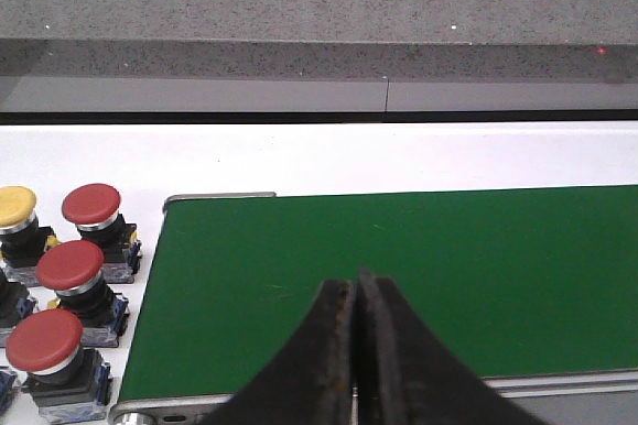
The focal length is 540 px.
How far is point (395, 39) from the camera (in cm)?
51.9
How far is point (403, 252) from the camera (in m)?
0.356
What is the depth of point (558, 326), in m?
0.317
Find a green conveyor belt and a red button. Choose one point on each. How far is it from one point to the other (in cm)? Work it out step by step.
Green conveyor belt: at (566, 280), depth ≈ 34.2 cm
Red button: at (89, 204), depth ≈ 37.2 cm
Offset in the image plane ≈ 31.8 cm
Depth offset = 37.2 − 34.2 = 3.0 cm
Straight-line distance = √(offset in the image plane² + depth offset²) = √(31.8² + 3.0²) = 31.9 cm
